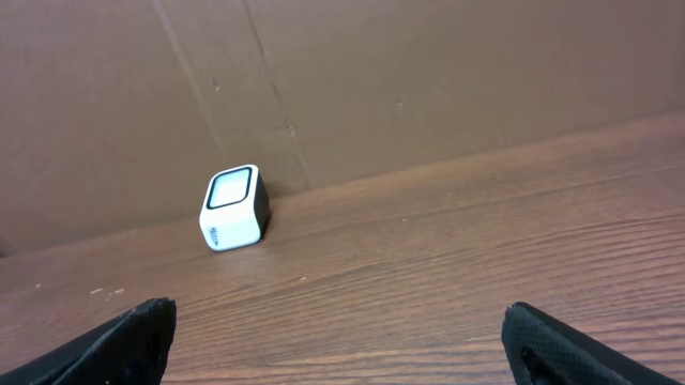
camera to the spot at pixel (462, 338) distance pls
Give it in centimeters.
29.4 cm or so.
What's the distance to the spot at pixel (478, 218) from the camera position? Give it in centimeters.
About 43.8 cm from the camera.
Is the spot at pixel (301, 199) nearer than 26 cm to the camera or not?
no
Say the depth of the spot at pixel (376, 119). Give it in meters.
Somewhere near 0.600 m.
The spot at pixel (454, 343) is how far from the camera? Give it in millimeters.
292 mm.
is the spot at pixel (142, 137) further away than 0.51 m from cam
yes
